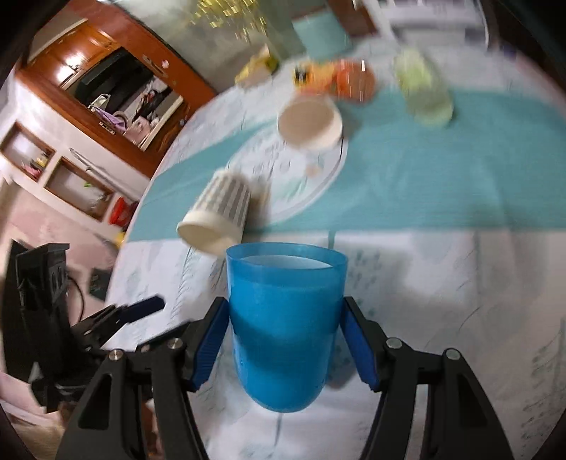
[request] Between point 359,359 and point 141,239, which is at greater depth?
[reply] point 141,239
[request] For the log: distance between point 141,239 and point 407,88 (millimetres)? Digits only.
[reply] 557
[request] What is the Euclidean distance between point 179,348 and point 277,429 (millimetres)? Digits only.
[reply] 136
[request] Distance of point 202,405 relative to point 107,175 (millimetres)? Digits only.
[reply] 1776
